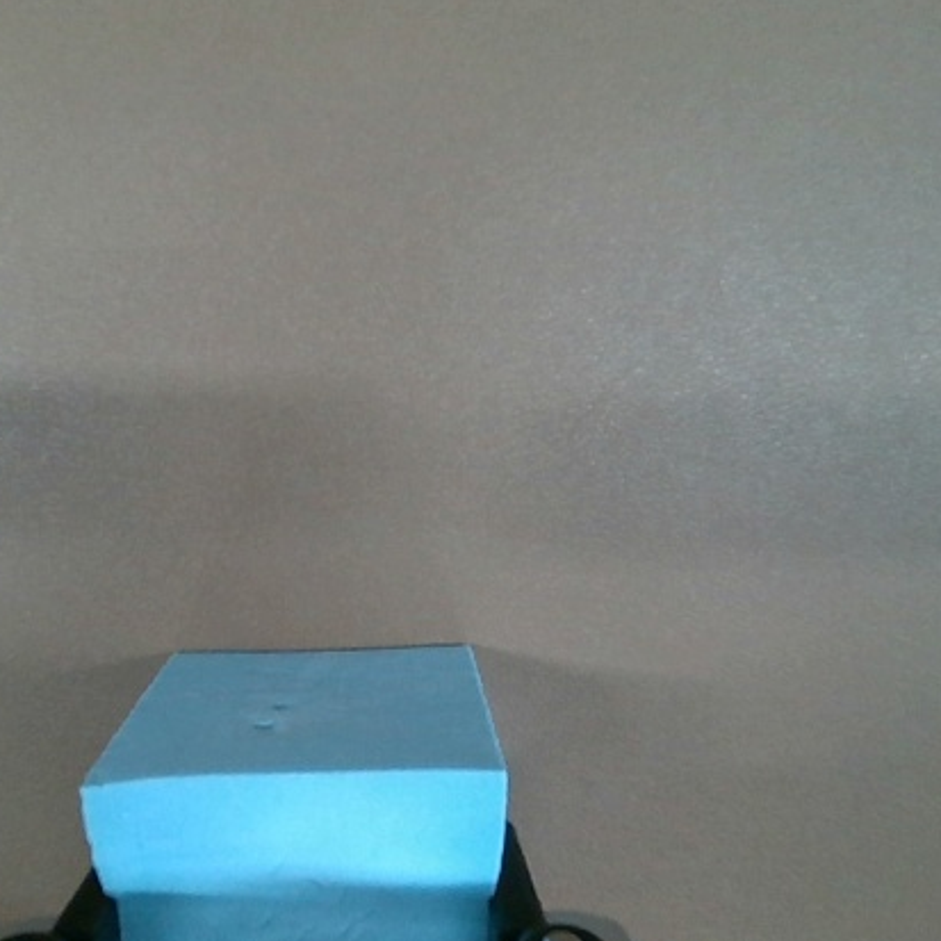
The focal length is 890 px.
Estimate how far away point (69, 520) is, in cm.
17.6
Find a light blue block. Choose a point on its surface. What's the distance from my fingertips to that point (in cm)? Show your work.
Where the fingertips would meet: at (314, 862), depth ~ 16.4 cm
Light blue block: at (292, 809), depth ~ 12.3 cm
Ahead = object depth - fingertip depth = 12.3 - 16.4 = -4.1 cm
Right of the fingertips ~ 0.0 cm
Down from the fingertips ~ -2.2 cm
Total distance = sqrt(ahead**2 + right**2 + down**2) = sqrt((-4.1)**2 + 0.0**2 + (-2.2)**2) = 4.7 cm
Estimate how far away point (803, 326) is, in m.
0.17
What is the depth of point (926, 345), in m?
0.17
